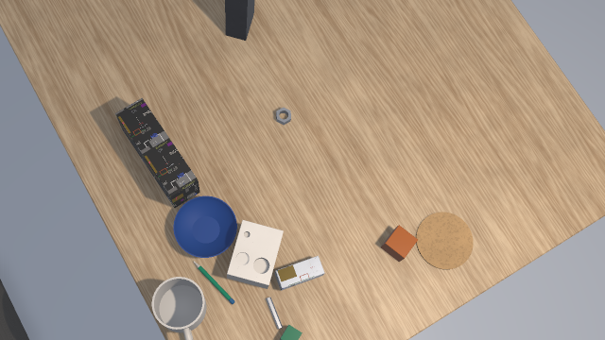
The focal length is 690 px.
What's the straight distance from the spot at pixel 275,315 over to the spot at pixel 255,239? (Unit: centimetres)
13.1cm.
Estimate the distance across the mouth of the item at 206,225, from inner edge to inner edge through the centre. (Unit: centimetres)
10.1cm.
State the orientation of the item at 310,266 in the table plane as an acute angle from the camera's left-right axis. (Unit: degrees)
20°.
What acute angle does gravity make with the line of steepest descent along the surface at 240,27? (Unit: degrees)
0°.
